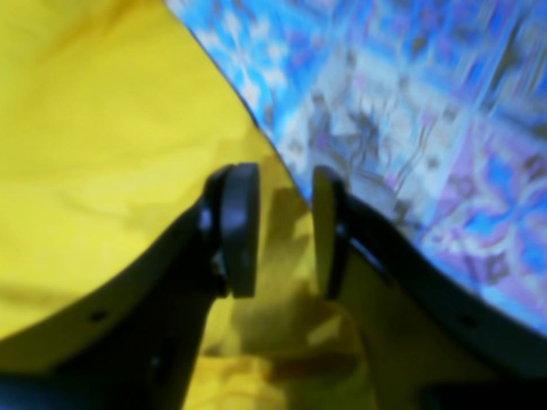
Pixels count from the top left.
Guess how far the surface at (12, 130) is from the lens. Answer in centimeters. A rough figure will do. Estimated at 17 cm.
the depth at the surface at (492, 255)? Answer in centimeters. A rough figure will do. Estimated at 17 cm.
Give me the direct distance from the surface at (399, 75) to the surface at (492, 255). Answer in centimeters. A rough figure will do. I get 12 cm.
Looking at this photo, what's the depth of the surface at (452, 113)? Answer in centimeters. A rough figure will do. It's 18 cm away.
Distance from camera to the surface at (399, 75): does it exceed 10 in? nope
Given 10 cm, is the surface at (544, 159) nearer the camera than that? nope
